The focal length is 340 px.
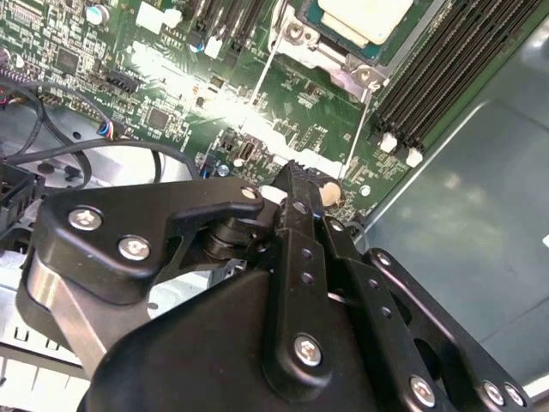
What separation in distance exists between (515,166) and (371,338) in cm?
13.7

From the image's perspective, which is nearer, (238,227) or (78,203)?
(78,203)

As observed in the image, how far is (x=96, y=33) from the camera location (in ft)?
0.616

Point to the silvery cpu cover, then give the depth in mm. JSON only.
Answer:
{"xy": [322, 51], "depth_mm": 185}

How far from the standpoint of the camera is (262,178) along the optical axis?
239 mm

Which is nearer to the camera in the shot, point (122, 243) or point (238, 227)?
point (122, 243)

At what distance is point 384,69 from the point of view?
19.4cm

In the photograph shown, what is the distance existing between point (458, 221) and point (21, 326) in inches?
10.68

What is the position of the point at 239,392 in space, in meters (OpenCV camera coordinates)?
(-0.005, 0.031, 0.056)

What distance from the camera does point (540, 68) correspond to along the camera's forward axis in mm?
172

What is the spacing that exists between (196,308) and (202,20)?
0.160 metres

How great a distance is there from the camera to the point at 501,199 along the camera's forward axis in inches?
7.06

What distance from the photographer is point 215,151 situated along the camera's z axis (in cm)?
22.8

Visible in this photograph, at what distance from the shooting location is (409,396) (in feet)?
0.206

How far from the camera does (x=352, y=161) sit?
0.230 m

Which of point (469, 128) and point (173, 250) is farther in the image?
point (469, 128)

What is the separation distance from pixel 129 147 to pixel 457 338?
0.225 meters

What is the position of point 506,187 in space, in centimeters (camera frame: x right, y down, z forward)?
(11.9, -0.9, 17.2)
